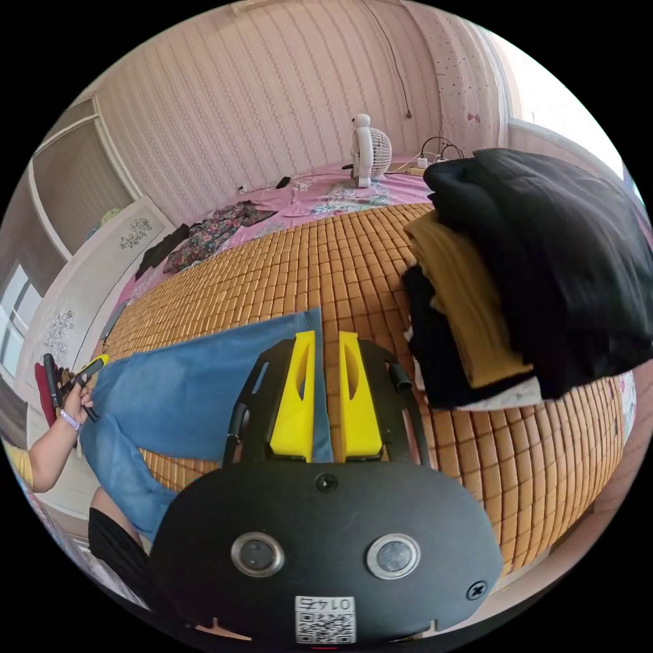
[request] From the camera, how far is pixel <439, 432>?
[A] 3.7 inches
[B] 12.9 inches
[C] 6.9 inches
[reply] C
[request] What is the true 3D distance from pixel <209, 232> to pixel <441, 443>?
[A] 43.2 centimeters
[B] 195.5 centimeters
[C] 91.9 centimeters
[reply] C
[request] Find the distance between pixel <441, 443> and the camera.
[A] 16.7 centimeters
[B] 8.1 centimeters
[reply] A
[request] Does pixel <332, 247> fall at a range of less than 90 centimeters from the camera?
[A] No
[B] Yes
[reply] B
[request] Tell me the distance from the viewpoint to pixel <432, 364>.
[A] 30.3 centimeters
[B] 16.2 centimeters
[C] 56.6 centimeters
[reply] B
